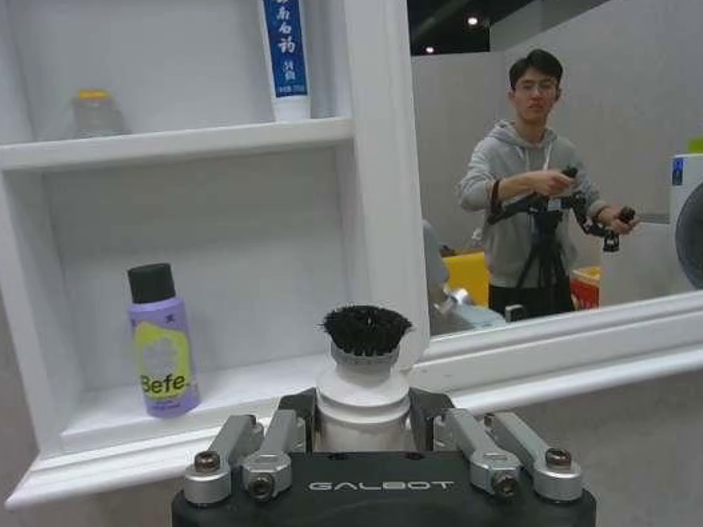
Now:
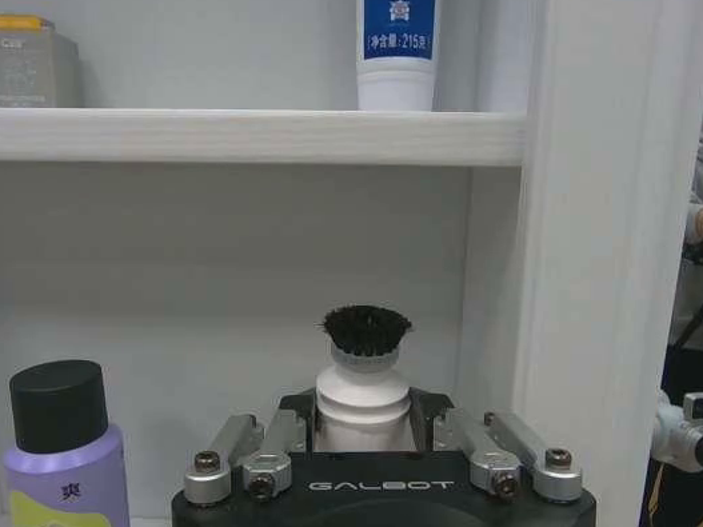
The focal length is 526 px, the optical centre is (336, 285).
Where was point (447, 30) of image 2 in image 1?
[310, 79]
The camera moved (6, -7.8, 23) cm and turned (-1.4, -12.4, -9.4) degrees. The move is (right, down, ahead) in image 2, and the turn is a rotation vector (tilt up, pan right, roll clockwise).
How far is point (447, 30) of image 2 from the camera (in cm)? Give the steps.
Same point in image 1: (310, 79)
Lens distortion: small
With the camera's turn undone = (310, 79) rotated by (1.4, 12.4, 9.4) degrees = (461, 68)
Parallax in y = 68 - 30 = 38 px
Pixels from centre = 68 - 285 = -217 px
Depth = (focal length * move down - pixels from centre * move ahead) / parallax = (526 * (-7.8) - (-217) * 23) / 38 = (-4102.8 - (-4991)) / 38 = 888.2 / 38 = 23.4 cm
